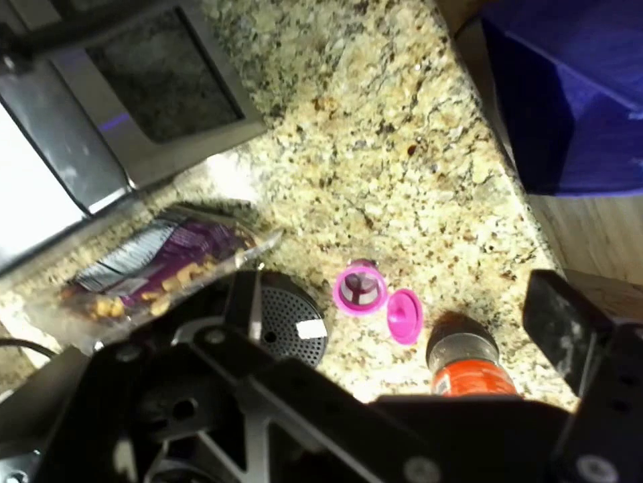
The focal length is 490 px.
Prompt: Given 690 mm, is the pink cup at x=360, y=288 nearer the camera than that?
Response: yes

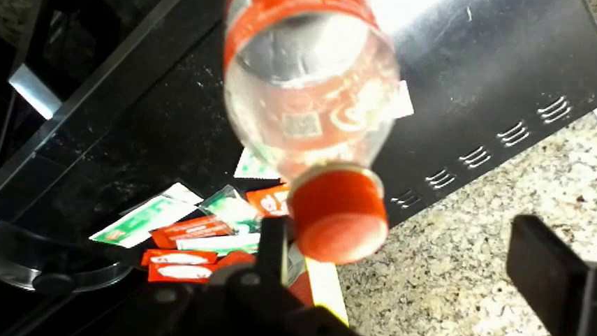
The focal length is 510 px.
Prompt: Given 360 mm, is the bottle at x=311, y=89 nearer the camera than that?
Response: yes

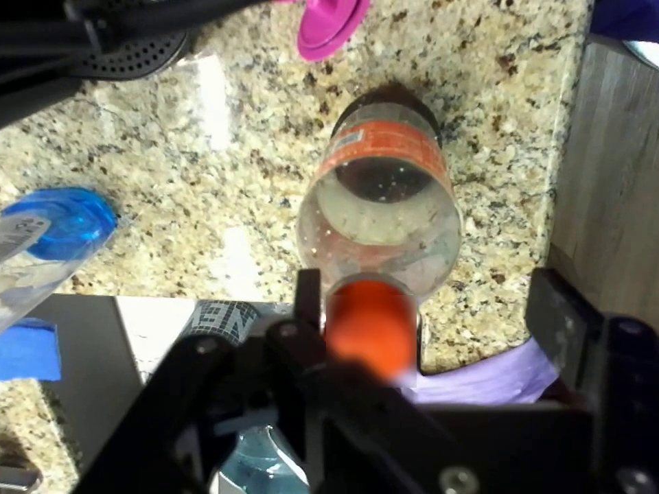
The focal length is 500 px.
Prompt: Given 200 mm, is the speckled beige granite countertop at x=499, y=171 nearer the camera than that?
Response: no

